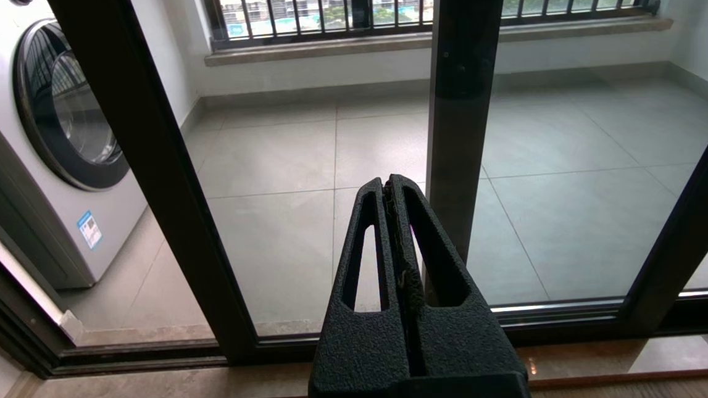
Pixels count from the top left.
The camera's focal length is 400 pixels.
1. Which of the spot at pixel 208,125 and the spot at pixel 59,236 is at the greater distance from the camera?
The spot at pixel 208,125.
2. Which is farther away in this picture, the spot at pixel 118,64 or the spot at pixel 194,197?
The spot at pixel 194,197.
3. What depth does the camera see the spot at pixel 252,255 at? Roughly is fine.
134 centimetres.
